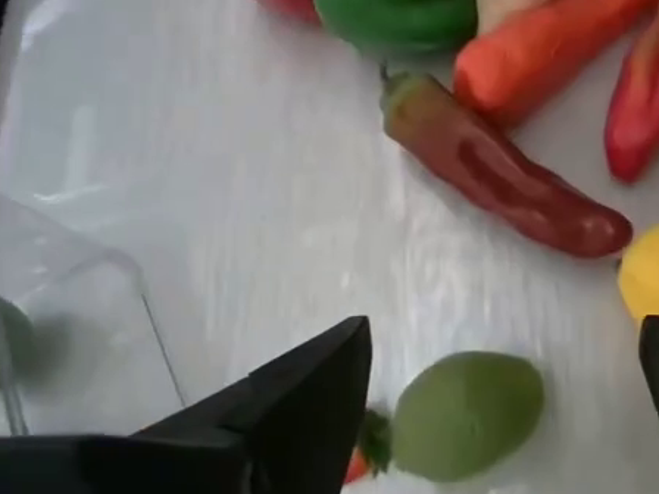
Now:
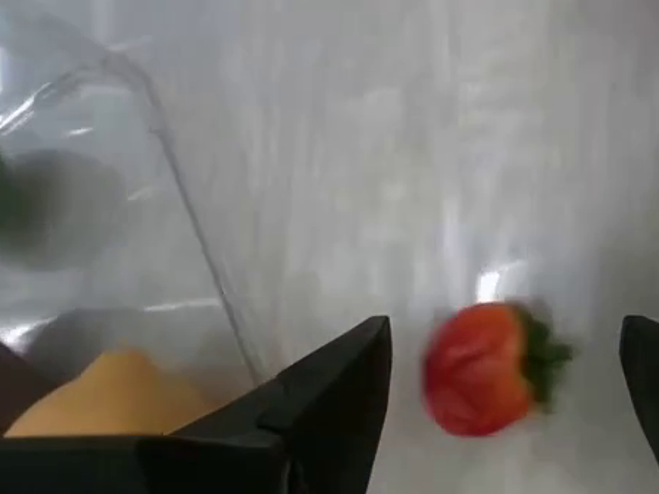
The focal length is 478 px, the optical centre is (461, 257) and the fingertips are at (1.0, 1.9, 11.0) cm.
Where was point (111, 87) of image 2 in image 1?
[110, 271]
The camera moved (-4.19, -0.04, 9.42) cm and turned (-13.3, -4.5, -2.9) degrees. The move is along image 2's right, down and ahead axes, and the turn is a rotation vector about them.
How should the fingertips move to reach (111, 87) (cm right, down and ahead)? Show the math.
In image 1: (110, 271)
Lens distortion: too large to triangulate
Estimated depth ≈ 17.4 cm
Right of the camera ≈ -13.0 cm
Down from the camera ≈ -6.3 cm
From the fingertips = (right, down, depth) - fingertips = (-13.0, -6.3, 17.4) - (1.0, 1.9, 11.0) = (-14.0, -8.2, 6.4) cm
Would closing now pinch that exact spot? no
